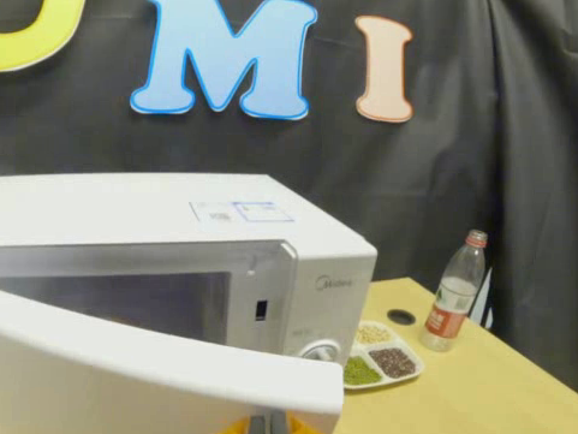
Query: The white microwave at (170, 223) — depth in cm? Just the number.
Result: 32.2
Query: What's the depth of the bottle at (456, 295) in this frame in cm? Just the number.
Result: 57.2
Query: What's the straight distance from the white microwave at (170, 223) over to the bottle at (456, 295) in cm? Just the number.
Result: 47.1
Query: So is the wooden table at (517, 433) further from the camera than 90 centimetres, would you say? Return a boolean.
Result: false
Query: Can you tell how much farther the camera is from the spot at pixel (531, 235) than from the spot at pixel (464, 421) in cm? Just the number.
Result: 43.1
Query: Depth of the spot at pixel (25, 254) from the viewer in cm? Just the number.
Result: 23.3
